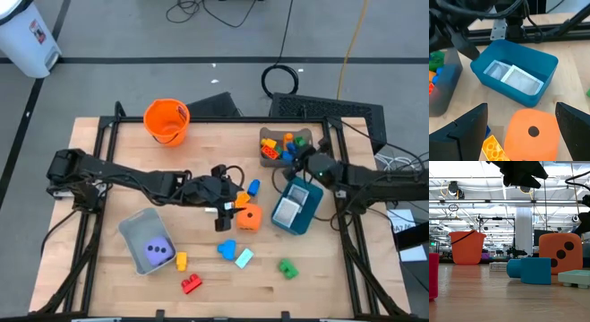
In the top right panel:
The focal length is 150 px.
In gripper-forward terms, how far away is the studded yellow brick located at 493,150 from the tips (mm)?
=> Something like 114mm.
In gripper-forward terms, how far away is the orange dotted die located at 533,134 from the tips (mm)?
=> Something like 84mm.
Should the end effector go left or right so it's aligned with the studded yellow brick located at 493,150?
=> From what I can see, left.
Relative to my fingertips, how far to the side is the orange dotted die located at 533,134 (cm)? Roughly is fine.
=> About 3cm to the right.
